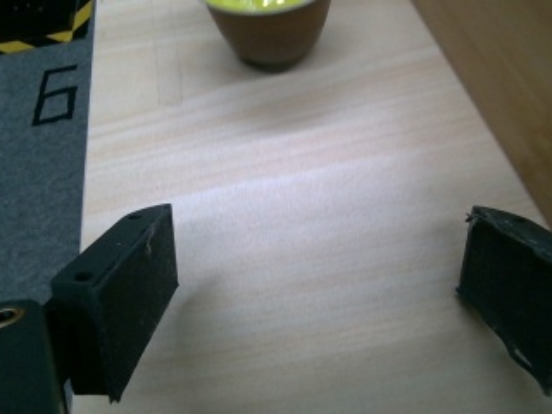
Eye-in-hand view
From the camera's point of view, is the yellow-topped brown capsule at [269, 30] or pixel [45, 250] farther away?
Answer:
pixel [45, 250]
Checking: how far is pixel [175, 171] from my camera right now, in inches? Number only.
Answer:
5.2
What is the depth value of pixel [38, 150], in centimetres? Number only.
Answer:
95.3
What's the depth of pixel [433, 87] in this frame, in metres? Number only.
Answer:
0.134
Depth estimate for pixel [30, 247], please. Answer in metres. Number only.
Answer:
0.828
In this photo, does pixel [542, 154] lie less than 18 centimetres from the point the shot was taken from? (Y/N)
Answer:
Y.
